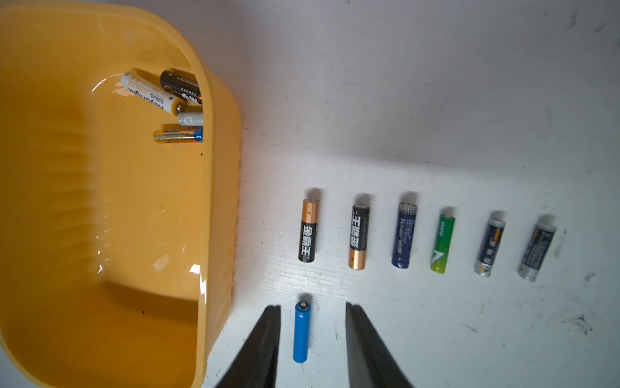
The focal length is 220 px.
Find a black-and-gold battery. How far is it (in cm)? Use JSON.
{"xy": [311, 204], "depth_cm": 17.0}
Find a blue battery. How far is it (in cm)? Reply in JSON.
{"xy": [302, 309], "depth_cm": 18.8}
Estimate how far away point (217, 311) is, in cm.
15.7
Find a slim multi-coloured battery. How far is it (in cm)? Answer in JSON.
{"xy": [543, 233], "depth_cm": 15.9}
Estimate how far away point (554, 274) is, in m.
0.169
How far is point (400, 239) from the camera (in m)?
0.167
